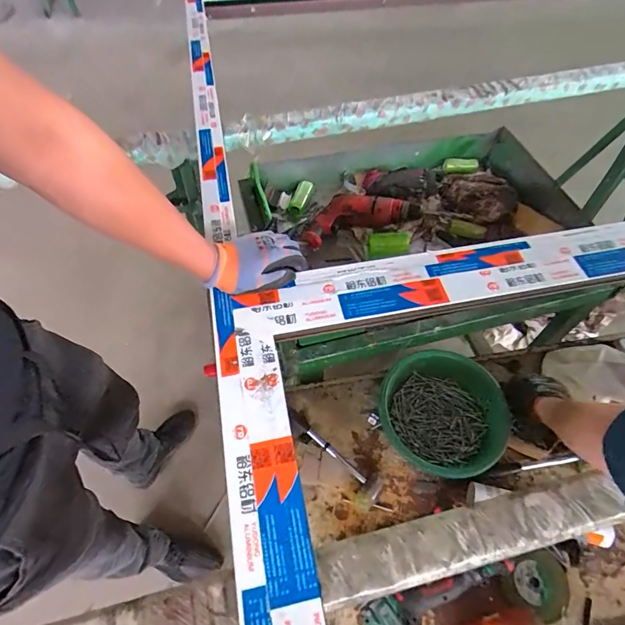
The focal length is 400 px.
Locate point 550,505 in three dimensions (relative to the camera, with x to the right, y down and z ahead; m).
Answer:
(0.286, 0.232, 0.482)

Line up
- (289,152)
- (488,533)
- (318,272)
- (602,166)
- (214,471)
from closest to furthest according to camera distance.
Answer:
(488,533), (318,272), (289,152), (214,471), (602,166)

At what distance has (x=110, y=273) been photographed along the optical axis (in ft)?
4.802

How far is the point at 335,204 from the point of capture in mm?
937

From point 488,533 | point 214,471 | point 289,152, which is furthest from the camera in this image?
point 214,471

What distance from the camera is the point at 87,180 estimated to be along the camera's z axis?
14.84 inches

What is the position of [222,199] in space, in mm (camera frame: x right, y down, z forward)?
(-155, -194, 693)

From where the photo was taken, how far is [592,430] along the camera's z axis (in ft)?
1.584

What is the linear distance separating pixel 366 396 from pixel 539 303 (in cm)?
38.4

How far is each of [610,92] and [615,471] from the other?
1.254m

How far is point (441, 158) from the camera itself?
1074mm

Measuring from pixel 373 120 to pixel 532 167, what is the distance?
45.8 centimetres

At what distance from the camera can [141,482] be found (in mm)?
1195

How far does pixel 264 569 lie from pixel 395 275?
41.1 cm

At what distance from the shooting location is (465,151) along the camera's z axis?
1091 mm

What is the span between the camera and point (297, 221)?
3.276 feet

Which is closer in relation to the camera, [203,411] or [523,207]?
[523,207]

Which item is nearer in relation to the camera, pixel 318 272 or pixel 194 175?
pixel 318 272

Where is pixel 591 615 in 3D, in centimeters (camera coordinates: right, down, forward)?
(43.2, 46.9, 62.2)

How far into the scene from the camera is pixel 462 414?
769mm

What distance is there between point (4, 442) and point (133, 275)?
3.765 feet

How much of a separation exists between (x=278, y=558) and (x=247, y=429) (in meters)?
0.135

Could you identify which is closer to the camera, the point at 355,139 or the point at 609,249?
the point at 609,249
